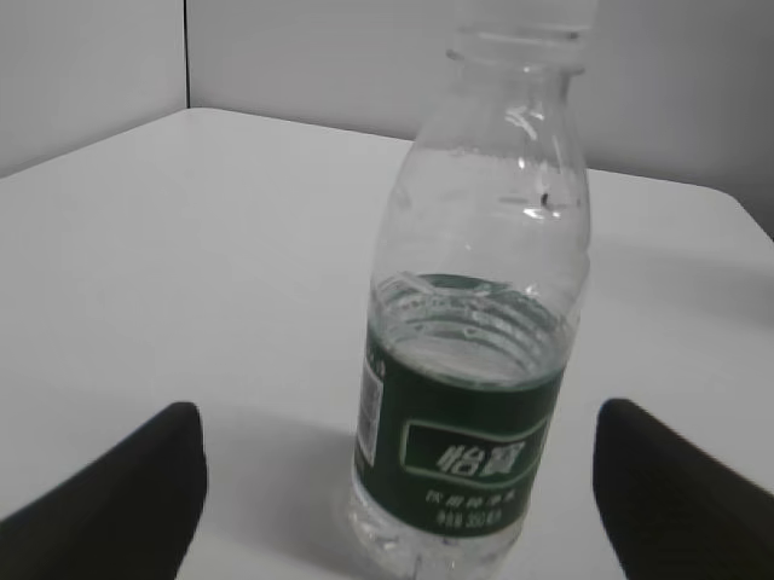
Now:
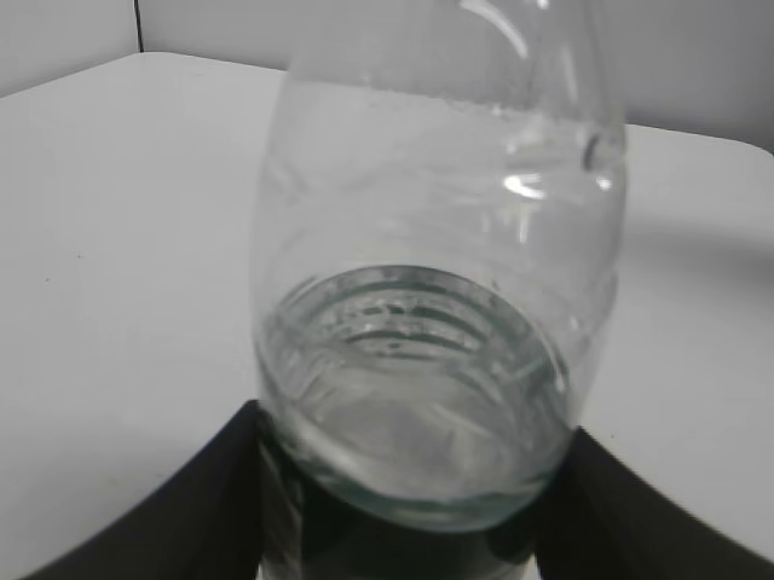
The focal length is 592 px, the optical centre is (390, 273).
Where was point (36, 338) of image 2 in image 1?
[102, 327]
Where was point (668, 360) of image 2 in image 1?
[599, 347]
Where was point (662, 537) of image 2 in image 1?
on the gripper
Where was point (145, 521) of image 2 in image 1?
on the gripper
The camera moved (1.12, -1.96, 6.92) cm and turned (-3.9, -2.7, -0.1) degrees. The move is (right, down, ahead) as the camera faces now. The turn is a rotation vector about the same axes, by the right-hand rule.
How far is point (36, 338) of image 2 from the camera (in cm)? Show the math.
Match in image 1: (102, 327)
Lens distortion: small
With the camera's turn undone = (102, 327) rotated by (3.9, 2.7, 0.1) degrees = (137, 285)
Disparity in x = 137 - 36 = 101 px
Pixels from centre = 137 - 390 = -253 px
Depth = (focal length · move right - pixels from centre · move ahead) / disparity = (592 · 1.12 - (-253) · 6.92) / 101 = (663.04 - (-1750.76)) / 101 = 2413.8 / 101 = 23.9 cm
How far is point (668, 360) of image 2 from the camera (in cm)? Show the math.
Match in image 1: (599, 347)
Lens distortion: small
With the camera's turn undone = (599, 347) rotated by (3.9, 2.7, 0.1) degrees = (629, 308)
Disparity in y = 308 - 360 = -52 px
Pixels from centre = 308 - 273 = 35 px
Depth = (focal length · move down - pixels from centre · move ahead) / disparity = (592 · (-1.96) - 35 · 6.92) / (-52) = (-1160.32 - 242.2) / (-52) = -1402.52 / (-52) = 27.0 cm
